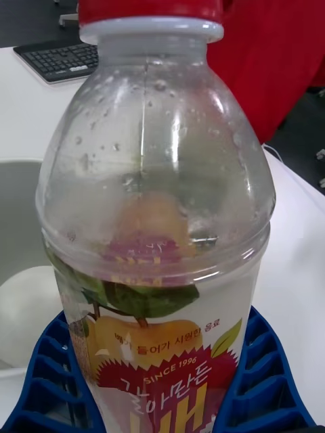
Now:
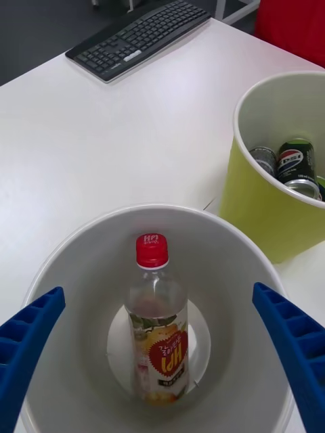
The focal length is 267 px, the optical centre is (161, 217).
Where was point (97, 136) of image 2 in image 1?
[27, 125]
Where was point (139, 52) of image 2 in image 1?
[86, 67]
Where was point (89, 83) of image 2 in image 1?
[31, 79]
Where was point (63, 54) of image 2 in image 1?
[12, 48]
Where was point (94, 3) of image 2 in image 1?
[61, 23]
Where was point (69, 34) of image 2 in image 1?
[28, 41]
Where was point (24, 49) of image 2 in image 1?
out of view
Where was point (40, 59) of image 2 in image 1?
out of view
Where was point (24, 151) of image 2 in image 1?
out of view
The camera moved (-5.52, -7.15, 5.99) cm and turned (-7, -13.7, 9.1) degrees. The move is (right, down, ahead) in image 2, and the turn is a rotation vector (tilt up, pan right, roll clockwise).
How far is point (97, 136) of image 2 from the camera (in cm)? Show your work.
Match in image 1: (27, 125)
Lens distortion: small
Corrected for the turn = (27, 125) rotated by (7, 13.7, -9.1) degrees = (81, 114)
Disparity in y = 114 - 136 = -22 px
Pixels from centre = 114 - 217 = -103 px
Depth = (focal length × move down - pixels from centre × move ahead) / disparity = (267 × (-7.15) - (-103) × 5.99) / (-22) = (-1909.05 - (-616.97)) / (-22) = -1292.08 / (-22) = 58.7 cm
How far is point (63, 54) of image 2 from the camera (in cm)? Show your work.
Match in image 1: (12, 48)
Lens distortion: small
Corrected for the turn = (12, 48) rotated by (7, 13.7, -9.1) degrees = (53, 42)
Disparity in y = 42 - 54 = -12 px
Pixels from centre = 42 - 217 = -175 px
Depth = (focal length × move down - pixels from centre × move ahead) / disparity = (267 × (-7.15) - (-175) × 5.99) / (-12) = (-1909.05 - (-1048.25)) / (-12) = -860.8 / (-12) = 71.7 cm
